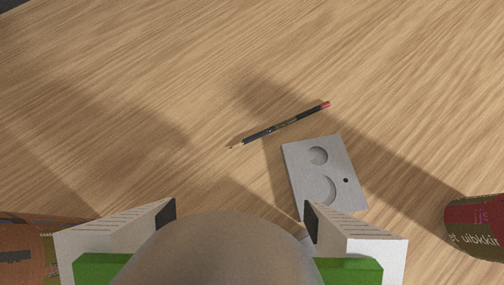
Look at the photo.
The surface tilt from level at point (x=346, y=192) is 0°.
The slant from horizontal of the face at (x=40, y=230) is 87°.
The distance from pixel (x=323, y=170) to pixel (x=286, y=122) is 6.8 cm.
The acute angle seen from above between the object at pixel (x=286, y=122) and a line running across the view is 25°.
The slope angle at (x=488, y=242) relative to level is 90°.
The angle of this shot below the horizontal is 68°.
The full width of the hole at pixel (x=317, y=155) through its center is 2.1 cm.
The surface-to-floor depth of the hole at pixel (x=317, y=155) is 0.6 cm.
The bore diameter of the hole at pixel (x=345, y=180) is 0.5 cm.
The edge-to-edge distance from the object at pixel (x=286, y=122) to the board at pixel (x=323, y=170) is 2.1 cm.
